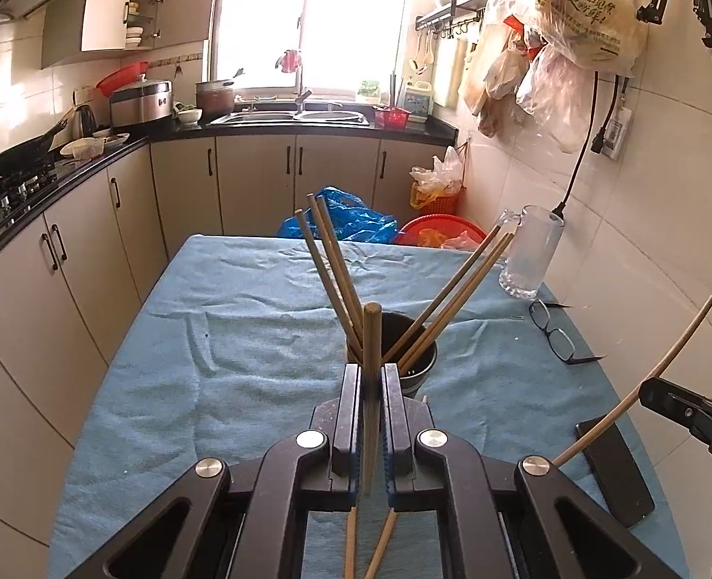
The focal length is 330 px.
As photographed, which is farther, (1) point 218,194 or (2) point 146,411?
(1) point 218,194

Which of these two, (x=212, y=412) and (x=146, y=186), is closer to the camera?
(x=212, y=412)

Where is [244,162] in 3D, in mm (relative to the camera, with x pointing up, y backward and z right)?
(564, -1338, -501)

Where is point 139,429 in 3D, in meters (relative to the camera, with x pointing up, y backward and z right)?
(-0.146, -0.271, -0.231)

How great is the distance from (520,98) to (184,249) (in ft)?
2.555

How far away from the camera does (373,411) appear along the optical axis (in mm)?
118

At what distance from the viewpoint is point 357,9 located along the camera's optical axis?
1.395 m

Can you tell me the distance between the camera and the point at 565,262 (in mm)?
667

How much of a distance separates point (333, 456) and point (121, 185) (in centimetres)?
145.1

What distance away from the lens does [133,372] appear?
1.070 feet

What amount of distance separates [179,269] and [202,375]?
234mm

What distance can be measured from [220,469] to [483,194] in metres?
1.200

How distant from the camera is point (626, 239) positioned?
0.472 m

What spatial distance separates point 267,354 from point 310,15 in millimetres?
1946

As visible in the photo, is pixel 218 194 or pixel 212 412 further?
pixel 218 194

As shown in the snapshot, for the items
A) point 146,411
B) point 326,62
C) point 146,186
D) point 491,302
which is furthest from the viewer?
point 326,62

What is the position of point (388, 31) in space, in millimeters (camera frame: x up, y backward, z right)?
(1499, -1485, 171)

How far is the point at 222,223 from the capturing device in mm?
1511

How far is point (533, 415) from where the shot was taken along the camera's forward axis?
1.113 feet

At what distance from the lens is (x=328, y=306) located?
18.43 inches

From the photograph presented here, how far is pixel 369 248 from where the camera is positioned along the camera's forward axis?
606mm

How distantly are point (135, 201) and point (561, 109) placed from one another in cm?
157.5

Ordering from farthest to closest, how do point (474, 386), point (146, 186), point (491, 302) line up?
point (146, 186) → point (491, 302) → point (474, 386)
